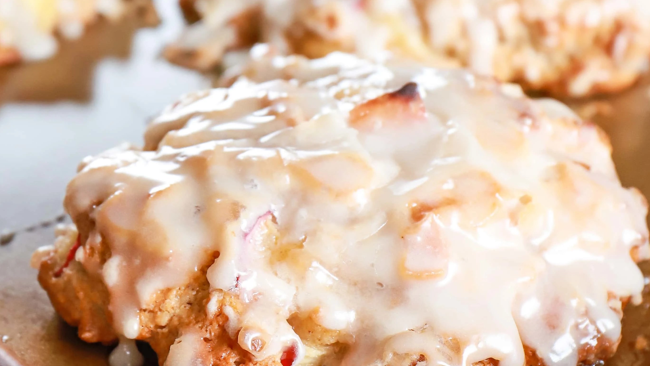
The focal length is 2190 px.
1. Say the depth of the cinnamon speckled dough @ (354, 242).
323 millimeters
